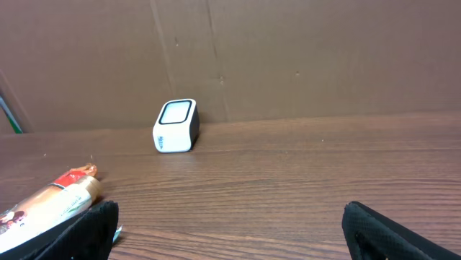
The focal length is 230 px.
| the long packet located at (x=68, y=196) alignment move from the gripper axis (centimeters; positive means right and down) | [-25.8, 18.0] |
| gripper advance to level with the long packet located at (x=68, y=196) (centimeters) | 21.9 |
